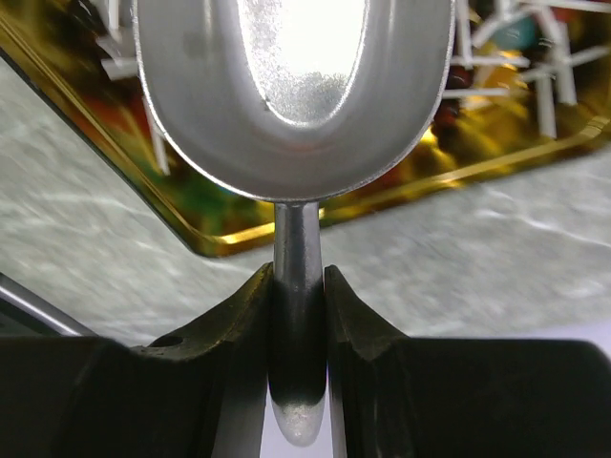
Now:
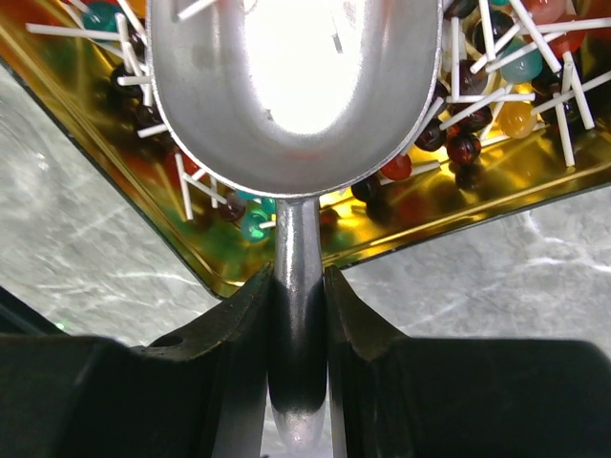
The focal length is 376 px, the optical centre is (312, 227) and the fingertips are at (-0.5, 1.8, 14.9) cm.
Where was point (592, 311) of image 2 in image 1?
[520, 262]
